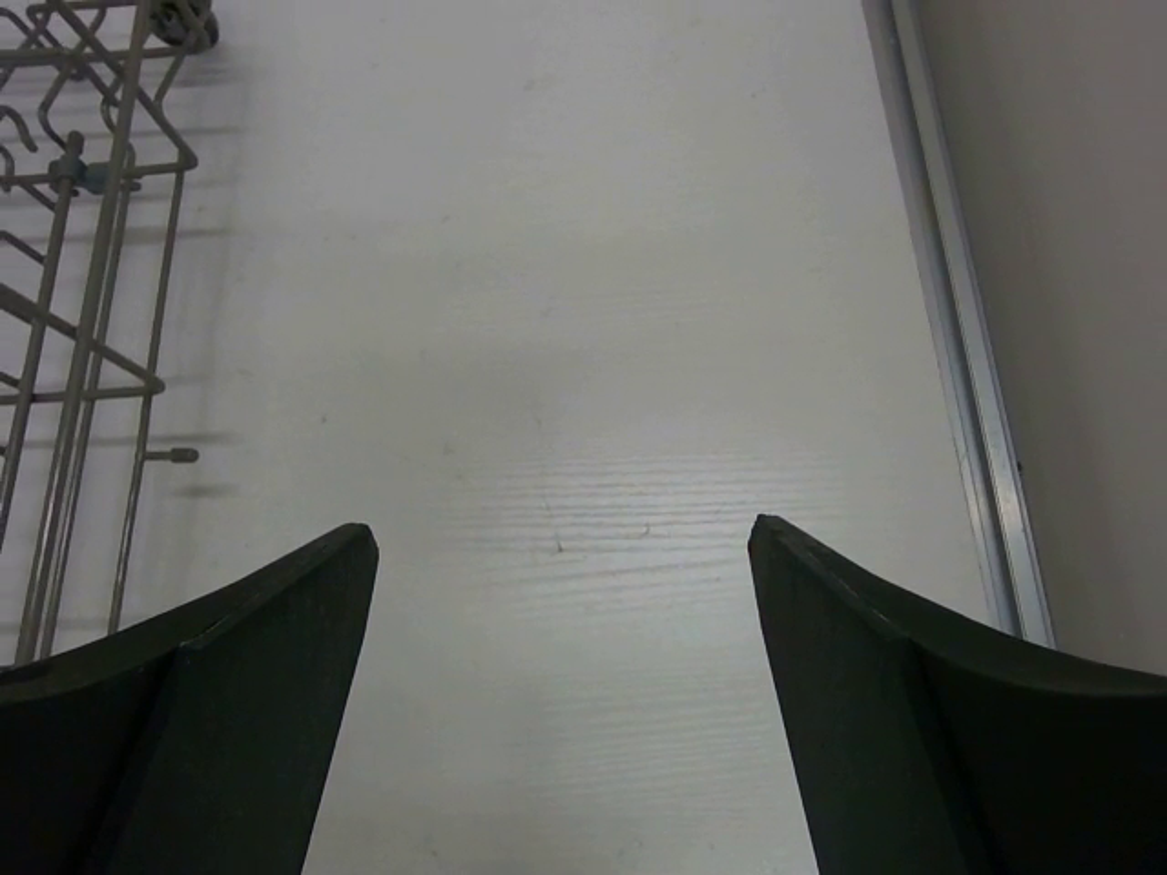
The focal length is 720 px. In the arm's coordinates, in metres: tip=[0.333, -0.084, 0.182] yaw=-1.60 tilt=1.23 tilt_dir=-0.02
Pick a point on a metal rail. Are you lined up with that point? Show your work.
Metal rail: at (958, 347)
Going straight down, the gripper lands at: (586, 624)
Gap right in the image: about 0.183 m
Gap up in the image: about 0.131 m
Image right, in the arm's axes = (cos(yaw), sin(yaw)) = (cos(-1.60), sin(-1.60)) = (-0.029, -1.000)
Image up, in the arm's axes = (-sin(yaw), cos(yaw)) = (1.000, -0.029)
Move = gap right * image right + gap up * image up = 0.183 * (-0.029, -1.000) + 0.131 * (1.000, -0.029) = (0.126, -0.187) m
Goal = tip + move = (0.333, -0.084) + (0.126, -0.187) = (0.459, -0.271) m
Distance to move = sqrt(0.126^2 + (-0.187)^2) = 0.225 m
Lined up (within 0.02 m)? 0.225 >= 0.02, so no
